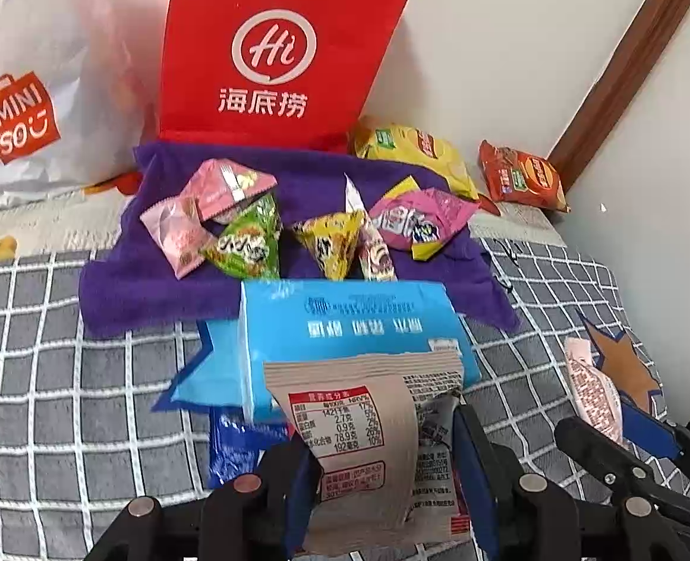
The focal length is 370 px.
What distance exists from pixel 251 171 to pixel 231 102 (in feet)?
0.357

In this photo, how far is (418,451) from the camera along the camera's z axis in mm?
106

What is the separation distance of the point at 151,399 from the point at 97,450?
5.5 centimetres

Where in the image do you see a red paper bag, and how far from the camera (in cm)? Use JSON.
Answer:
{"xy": [282, 46], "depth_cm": 31.3}

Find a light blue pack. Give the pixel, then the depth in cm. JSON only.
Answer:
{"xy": [347, 319], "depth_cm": 23.3}

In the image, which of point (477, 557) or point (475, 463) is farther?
point (477, 557)

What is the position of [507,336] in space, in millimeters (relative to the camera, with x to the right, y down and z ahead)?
(166, 55, 345)

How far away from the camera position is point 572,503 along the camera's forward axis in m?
0.057

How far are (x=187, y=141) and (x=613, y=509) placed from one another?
1.466ft

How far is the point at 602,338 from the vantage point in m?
0.391

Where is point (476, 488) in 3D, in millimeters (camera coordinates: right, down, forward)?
(32, 52, 77)

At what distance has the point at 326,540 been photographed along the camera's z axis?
0.317ft

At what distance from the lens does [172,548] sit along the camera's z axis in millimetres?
60

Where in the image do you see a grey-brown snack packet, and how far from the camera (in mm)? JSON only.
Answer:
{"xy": [371, 444], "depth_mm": 97}

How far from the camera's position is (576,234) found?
2.070 ft

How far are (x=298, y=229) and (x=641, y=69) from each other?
2.242ft

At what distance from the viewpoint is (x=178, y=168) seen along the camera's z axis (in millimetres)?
359

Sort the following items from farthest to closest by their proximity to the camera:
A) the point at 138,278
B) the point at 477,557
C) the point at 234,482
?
the point at 138,278 > the point at 477,557 > the point at 234,482

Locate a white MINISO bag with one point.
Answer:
(27,87)

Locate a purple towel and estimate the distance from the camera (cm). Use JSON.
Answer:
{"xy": [157, 295], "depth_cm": 23.5}

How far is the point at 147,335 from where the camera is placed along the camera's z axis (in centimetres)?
24.8

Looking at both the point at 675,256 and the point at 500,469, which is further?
the point at 675,256
